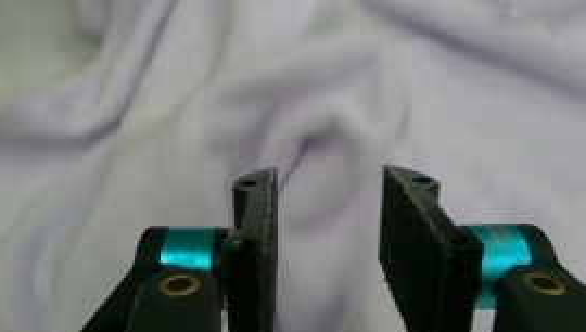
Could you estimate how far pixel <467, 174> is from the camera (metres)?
It's 0.224 metres away.
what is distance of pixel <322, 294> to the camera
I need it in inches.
Estimated at 7.3 inches.
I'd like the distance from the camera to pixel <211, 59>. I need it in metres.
It's 0.256 metres away.
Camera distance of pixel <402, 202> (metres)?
That's 0.096 metres.
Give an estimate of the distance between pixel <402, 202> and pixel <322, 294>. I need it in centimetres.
Approximately 10.0 centimetres.
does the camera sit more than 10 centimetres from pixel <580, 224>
Yep.
